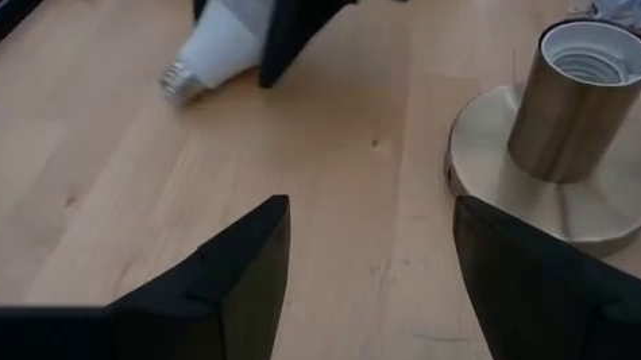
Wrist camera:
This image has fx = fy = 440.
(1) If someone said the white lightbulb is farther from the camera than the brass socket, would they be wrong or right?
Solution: right
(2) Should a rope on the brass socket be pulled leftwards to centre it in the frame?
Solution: yes
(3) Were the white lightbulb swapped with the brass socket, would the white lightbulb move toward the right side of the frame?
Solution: yes
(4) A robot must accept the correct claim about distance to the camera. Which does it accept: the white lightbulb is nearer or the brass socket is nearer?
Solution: the brass socket is nearer
